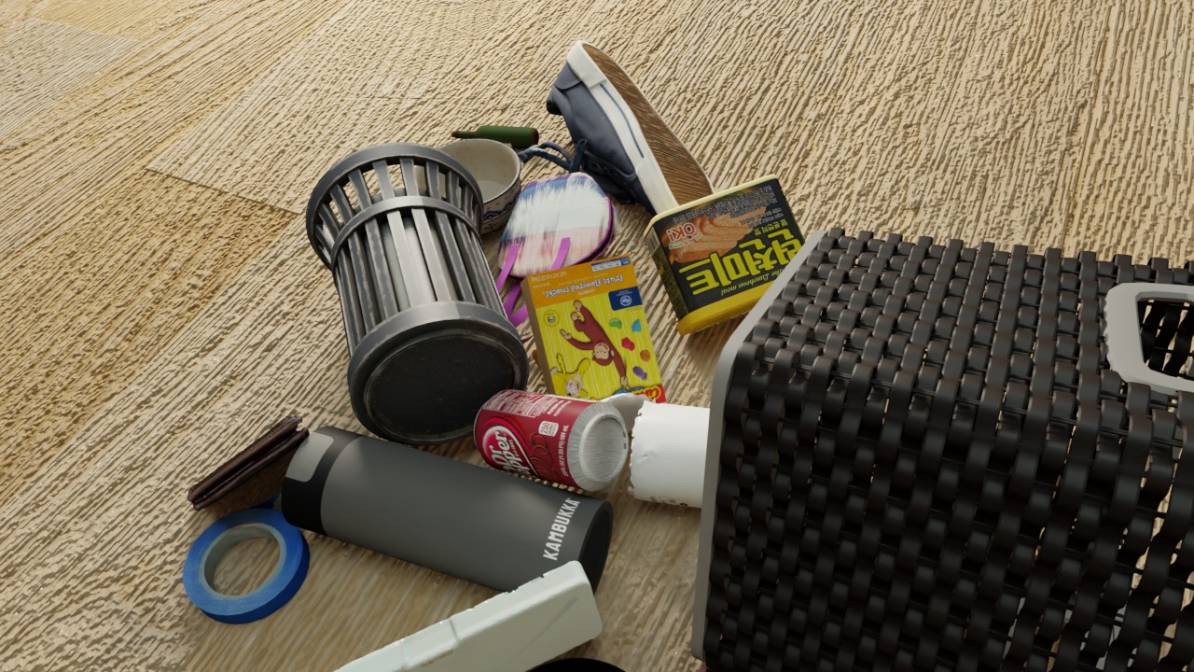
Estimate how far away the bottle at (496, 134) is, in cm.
100.0
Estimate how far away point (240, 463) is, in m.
0.668
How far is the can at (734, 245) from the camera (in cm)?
76.8
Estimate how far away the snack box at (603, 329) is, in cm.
71.3
